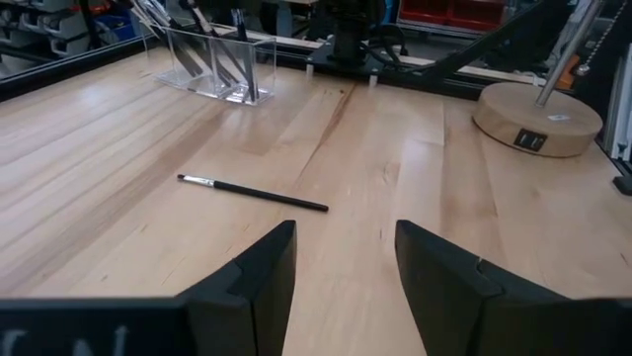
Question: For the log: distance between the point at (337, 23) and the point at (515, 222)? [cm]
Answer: The point at (515, 222) lies at a distance from the point at (337, 23) of about 38.1 cm.

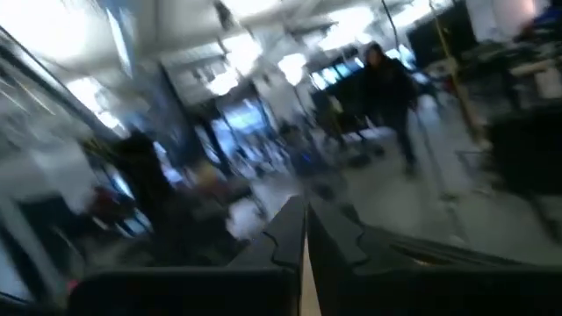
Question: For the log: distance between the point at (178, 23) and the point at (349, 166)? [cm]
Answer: The point at (349, 166) lies at a distance from the point at (178, 23) of about 306.2 cm.

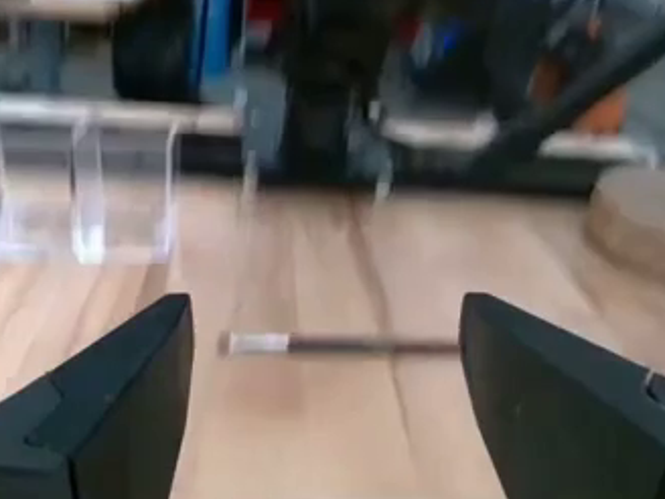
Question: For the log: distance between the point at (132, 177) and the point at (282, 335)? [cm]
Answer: The point at (282, 335) lies at a distance from the point at (132, 177) of about 14.0 cm.

